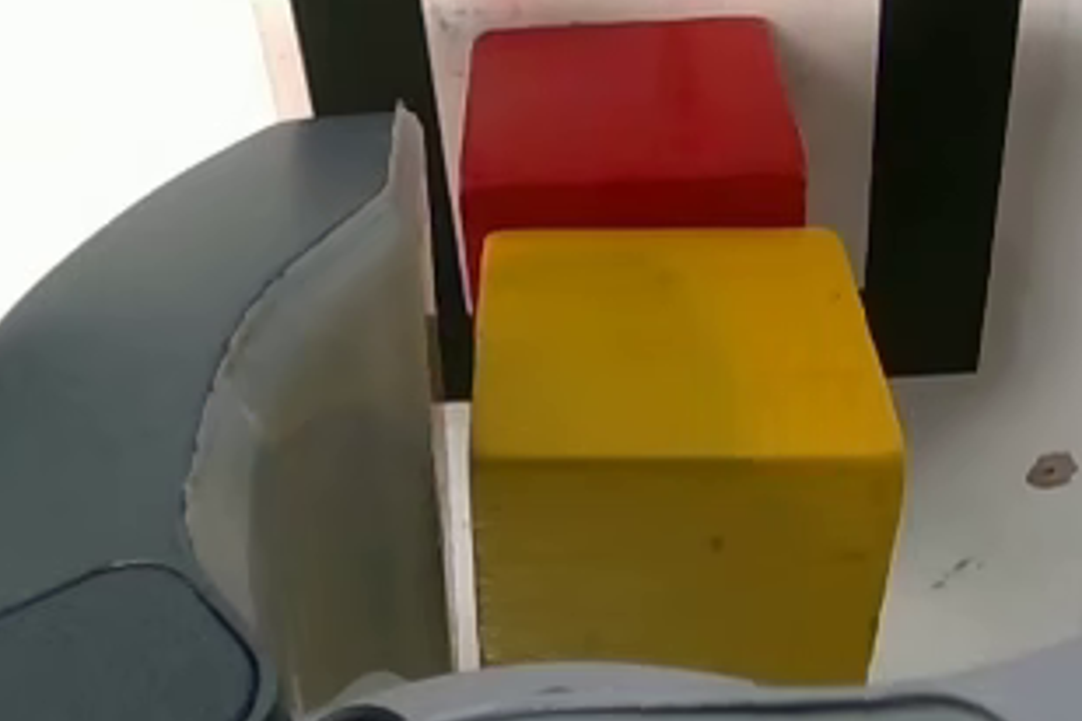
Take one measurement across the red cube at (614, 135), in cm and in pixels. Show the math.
Actual size: about 4.2 cm
Opposite edges: (458, 174), (785, 93)
Size in pixels = sqrt((785 - 458)^2 + (174 - 93)^2) = 337 px
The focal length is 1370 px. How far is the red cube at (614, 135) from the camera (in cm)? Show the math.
Distance from the camera = focal length * actual size / size in pixels = 1370 * 4.2 / 337 = 17.1 cm
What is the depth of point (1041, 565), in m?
0.238
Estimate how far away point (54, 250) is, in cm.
21.8
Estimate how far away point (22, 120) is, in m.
0.205
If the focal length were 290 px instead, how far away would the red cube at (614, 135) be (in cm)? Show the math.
Distance from the camera = focal length * actual size / size in pixels = 290 * 4.2 / 337 = 3.6 cm
